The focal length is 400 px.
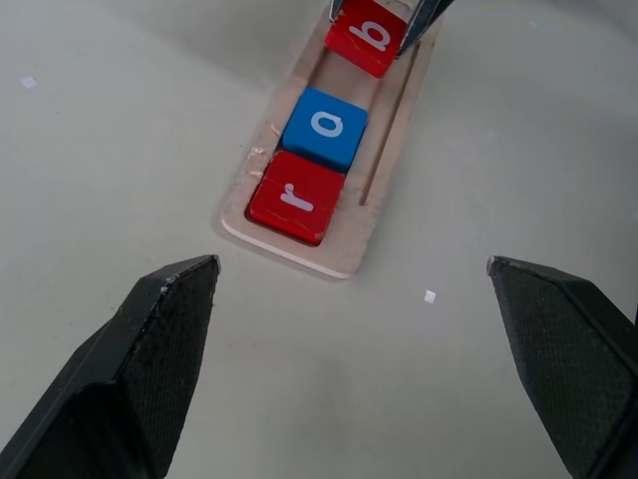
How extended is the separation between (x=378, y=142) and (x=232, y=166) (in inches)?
2.52

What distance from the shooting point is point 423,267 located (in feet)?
0.53

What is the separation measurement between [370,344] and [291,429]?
0.04 m

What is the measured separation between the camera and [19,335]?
12.5 cm

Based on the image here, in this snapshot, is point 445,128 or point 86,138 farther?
point 445,128

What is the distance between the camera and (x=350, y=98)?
179 millimetres

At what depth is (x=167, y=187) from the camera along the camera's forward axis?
0.15 metres

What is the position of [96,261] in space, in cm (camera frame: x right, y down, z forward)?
(-7.8, 0.7, 13.7)

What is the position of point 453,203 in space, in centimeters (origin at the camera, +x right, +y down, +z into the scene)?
(6.0, -1.7, 17.5)

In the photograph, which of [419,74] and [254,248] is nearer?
[254,248]

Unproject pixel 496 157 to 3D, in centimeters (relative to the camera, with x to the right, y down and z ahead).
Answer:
(8.6, -4.1, 18.8)

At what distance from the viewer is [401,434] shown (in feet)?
0.45

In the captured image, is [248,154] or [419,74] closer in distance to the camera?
[248,154]

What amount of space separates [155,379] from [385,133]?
143 millimetres

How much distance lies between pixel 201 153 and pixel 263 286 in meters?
0.06

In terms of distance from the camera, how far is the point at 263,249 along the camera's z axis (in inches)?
5.87

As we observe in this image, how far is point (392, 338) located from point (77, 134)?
14.5 centimetres

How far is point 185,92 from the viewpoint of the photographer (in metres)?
0.17

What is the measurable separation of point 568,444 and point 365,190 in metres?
0.11

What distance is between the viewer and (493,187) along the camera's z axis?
0.18m

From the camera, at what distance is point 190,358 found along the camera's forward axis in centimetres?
8.0
